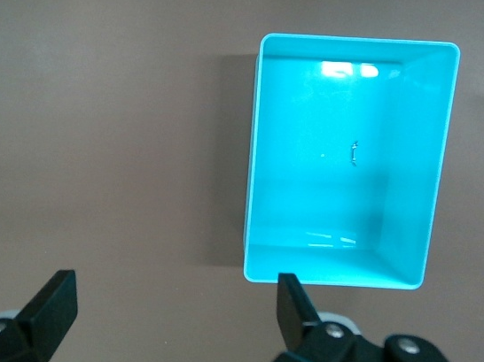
(1) Is the turquoise bin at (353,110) within a radius of 600 mm around the gripper fingertips?
[1] Yes
[2] No
Solution: [1] Yes
